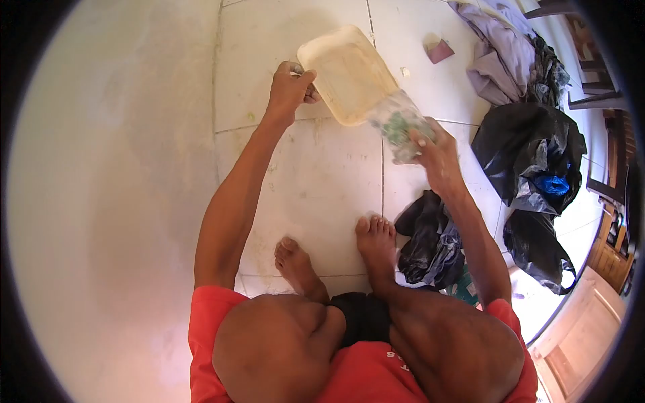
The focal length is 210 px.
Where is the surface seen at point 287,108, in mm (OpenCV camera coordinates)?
(-58, -145, 285)

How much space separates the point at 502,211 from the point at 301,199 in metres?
0.597

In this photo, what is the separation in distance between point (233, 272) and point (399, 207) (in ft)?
1.270

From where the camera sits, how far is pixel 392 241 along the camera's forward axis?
19.15 inches

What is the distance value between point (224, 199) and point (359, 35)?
0.378 meters

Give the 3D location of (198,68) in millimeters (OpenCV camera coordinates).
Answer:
(-281, -303, 319)

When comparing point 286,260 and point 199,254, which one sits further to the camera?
point 286,260

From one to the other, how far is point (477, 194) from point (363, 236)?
1.131 feet

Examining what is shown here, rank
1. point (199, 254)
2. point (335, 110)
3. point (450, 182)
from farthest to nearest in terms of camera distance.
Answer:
point (335, 110), point (450, 182), point (199, 254)

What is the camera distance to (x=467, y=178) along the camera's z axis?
1.462 feet

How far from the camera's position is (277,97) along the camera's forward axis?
27.7cm

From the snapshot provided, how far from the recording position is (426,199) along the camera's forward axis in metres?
0.445

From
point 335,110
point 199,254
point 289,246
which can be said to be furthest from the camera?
point 289,246

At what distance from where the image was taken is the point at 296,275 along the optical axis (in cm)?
48.9

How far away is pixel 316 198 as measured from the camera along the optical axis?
0.477 metres

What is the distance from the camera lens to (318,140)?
1.426ft

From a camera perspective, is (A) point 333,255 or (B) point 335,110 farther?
(A) point 333,255

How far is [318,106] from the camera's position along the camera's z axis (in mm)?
416

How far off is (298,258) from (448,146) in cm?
40.4

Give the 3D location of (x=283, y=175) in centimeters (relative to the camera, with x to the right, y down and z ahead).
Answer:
(-9.6, -6.8, 46.0)

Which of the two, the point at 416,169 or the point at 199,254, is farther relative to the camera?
the point at 416,169

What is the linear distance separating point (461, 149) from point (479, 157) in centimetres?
5.5

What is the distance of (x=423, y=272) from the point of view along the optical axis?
0.508 metres
